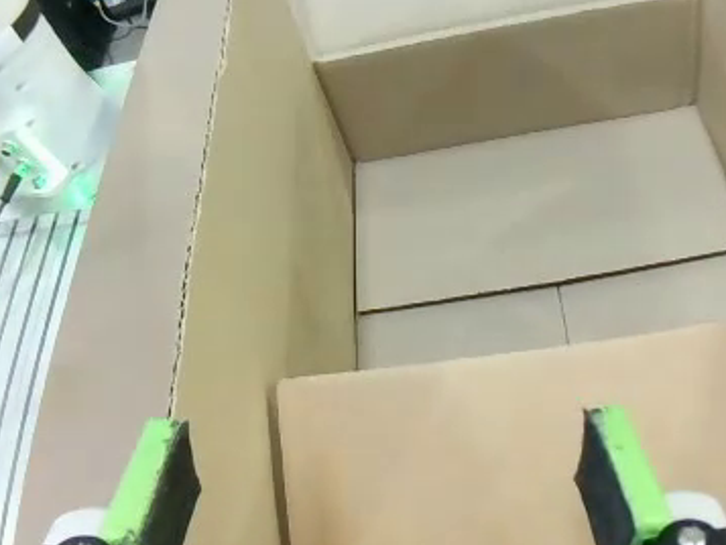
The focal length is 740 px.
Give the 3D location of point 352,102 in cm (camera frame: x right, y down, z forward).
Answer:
(-0.7, -12.6, 54.1)

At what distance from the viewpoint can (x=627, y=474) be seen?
11.4 cm

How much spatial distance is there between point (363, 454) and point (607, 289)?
0.868 feet

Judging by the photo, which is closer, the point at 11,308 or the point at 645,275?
the point at 645,275

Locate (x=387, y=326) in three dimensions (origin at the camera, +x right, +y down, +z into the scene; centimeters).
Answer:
(1.7, 3.8, 51.7)

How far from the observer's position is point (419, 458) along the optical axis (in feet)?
0.893

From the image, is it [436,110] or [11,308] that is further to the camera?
[11,308]

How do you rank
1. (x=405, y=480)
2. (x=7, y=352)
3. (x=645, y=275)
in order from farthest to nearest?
(x=7, y=352) → (x=645, y=275) → (x=405, y=480)

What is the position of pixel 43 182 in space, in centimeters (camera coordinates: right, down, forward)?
(-39.1, -10.7, 84.7)

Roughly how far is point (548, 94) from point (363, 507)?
1.210ft

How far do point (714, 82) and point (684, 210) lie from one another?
0.311ft

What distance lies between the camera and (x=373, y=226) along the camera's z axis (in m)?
0.566

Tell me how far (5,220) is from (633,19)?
0.786 m

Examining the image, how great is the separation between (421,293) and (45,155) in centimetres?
53.9

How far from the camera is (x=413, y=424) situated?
0.907 feet

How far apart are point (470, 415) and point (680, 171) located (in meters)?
0.327

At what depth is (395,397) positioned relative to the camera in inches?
11.06

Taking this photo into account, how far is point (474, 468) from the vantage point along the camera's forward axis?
26.6cm

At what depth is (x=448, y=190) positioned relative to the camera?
564 mm

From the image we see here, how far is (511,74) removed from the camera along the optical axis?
1.688 ft

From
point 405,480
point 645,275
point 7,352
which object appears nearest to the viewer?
point 405,480

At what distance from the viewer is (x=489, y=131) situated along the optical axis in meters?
0.567

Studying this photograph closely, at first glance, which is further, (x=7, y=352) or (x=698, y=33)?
(x=7, y=352)
